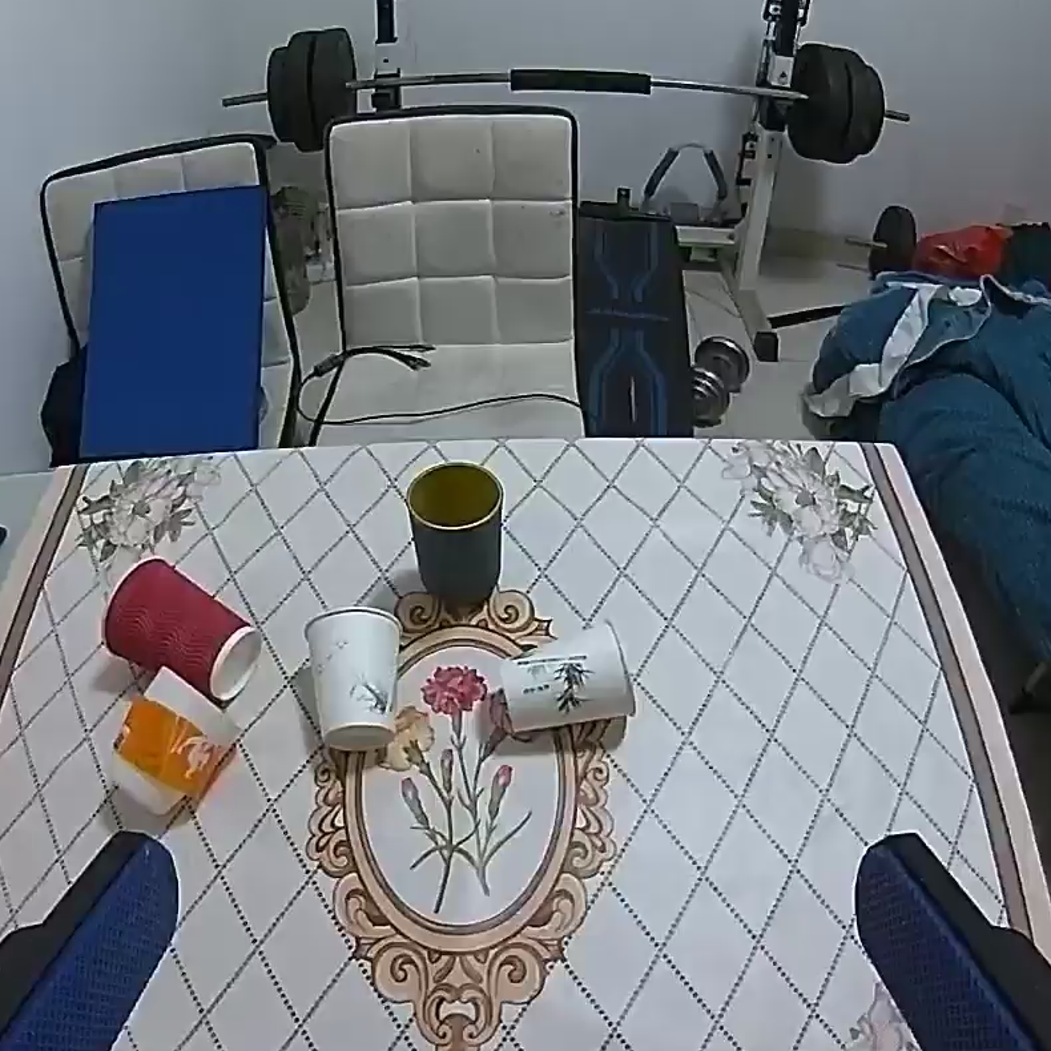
After a quarter turn clockwise, is the white paper cup at (355,645) above or below the red cup at (162,621)? below
If you listed the objects in the order a Hebrew reader scans a line, which comes first, the white paper cup at (355,645) or the red cup at (162,621)? the white paper cup
